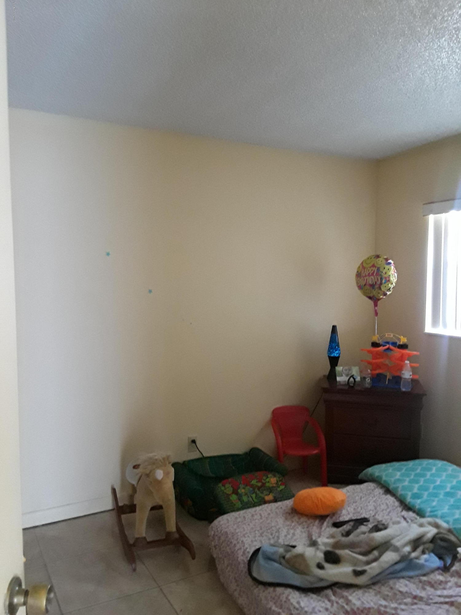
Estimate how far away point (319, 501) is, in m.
2.66
